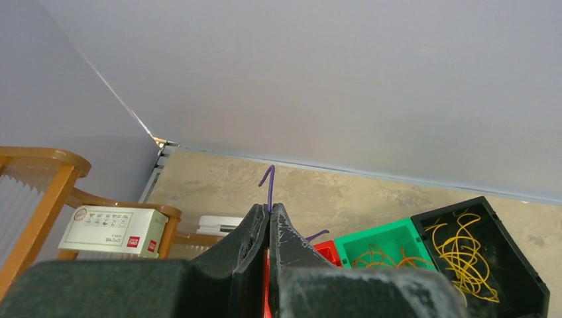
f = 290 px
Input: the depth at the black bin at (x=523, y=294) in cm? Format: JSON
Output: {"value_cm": 39.4}
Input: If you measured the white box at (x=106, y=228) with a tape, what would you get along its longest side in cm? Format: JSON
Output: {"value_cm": 11.7}
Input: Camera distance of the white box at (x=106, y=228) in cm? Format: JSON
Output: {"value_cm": 34.1}
